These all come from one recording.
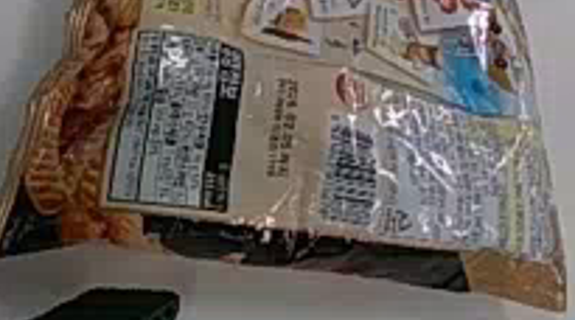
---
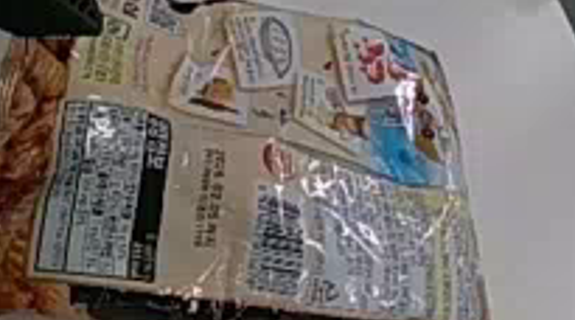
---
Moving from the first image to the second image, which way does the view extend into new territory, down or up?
up
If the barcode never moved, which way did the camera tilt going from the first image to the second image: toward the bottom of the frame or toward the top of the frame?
toward the top of the frame
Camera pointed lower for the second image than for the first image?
no
